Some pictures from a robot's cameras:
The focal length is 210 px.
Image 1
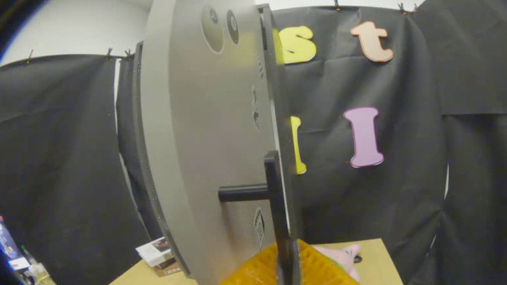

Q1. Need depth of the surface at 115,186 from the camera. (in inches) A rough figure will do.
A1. around 39 inches

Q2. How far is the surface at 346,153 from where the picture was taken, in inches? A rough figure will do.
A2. around 34 inches

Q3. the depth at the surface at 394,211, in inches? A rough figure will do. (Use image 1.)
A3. around 32 inches

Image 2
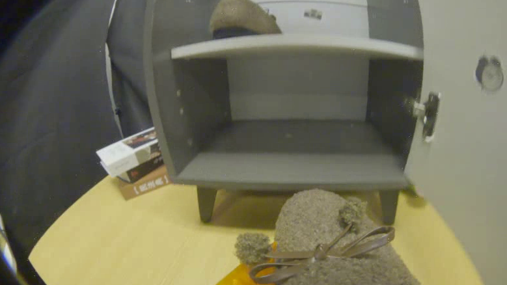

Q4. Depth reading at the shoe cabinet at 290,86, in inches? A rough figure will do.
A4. around 18 inches

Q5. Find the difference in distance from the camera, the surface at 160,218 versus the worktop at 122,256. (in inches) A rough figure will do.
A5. around 4 inches

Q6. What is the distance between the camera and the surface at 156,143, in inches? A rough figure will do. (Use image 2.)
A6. around 19 inches

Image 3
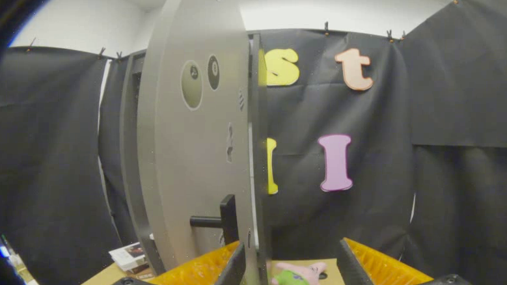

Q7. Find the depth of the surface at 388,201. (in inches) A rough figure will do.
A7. around 37 inches

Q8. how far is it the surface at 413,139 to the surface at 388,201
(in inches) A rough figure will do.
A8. around 17 inches

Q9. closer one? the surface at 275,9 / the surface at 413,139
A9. the surface at 413,139

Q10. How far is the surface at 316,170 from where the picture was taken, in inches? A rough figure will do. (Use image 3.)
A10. around 41 inches

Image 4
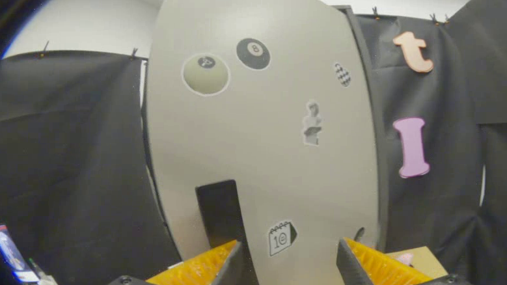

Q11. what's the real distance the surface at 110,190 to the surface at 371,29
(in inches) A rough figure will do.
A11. around 66 inches

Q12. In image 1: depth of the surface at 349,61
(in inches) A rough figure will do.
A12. around 33 inches

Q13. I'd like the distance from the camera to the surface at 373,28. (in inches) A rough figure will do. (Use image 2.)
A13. around 14 inches

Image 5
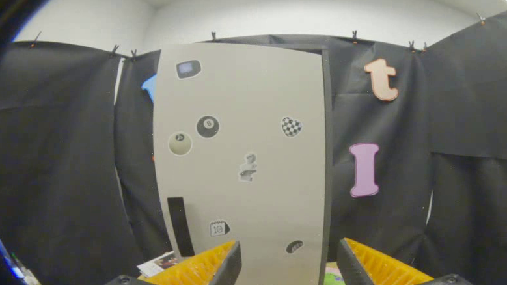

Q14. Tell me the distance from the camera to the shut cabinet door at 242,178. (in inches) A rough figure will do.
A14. around 16 inches

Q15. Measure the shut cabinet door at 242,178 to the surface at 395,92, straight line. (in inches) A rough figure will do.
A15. around 42 inches

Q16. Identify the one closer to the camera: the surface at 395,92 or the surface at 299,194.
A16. the surface at 299,194

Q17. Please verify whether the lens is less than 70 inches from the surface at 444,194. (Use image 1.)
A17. yes

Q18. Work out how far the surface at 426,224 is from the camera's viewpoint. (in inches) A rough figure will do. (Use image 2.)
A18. around 10 inches

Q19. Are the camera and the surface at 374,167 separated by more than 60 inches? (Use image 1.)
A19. no

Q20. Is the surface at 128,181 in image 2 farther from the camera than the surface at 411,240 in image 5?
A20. no

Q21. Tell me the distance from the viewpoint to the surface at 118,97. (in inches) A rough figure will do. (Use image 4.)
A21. around 41 inches

